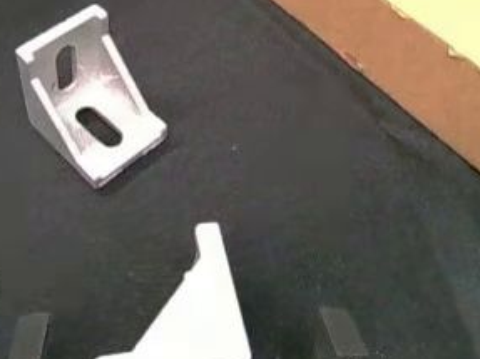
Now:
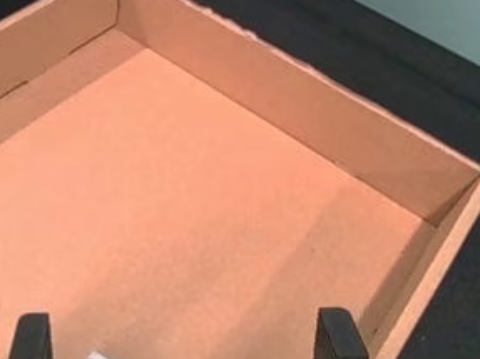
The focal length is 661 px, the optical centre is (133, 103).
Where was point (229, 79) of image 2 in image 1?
out of view
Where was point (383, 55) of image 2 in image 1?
out of view
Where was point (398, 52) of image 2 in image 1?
out of view
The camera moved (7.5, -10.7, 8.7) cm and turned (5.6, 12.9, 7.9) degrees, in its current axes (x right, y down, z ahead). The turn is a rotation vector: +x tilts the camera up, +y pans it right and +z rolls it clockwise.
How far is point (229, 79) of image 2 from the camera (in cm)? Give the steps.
Match in image 1: out of view, so can't triangulate
Depth by eye ≈ 32.1 cm
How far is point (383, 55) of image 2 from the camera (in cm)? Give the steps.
Match in image 1: out of view, so can't triangulate
Depth by eye ≈ 36.7 cm
